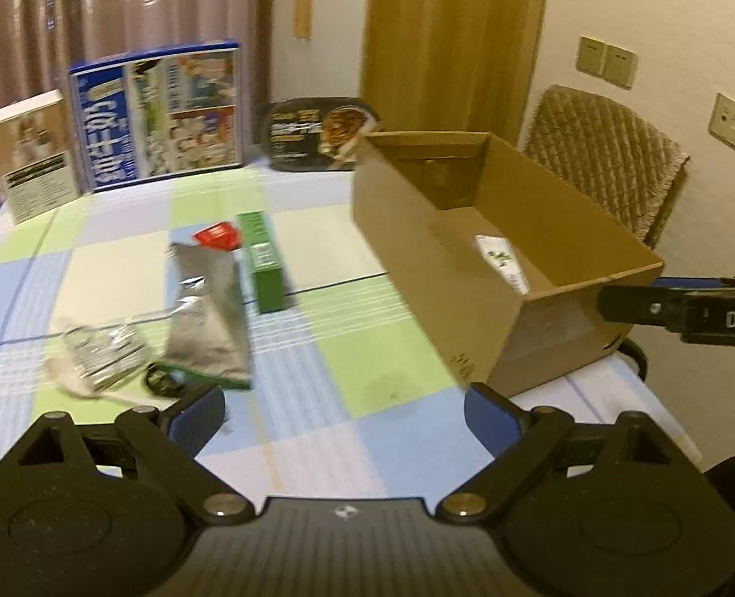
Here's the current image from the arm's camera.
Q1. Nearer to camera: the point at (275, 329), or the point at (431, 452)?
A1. point at (431, 452)

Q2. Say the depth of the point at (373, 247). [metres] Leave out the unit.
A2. 0.512

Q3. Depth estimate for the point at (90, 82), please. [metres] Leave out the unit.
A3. 0.454

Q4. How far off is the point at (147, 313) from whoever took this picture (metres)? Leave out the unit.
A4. 0.394

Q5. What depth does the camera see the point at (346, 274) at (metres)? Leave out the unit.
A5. 0.480

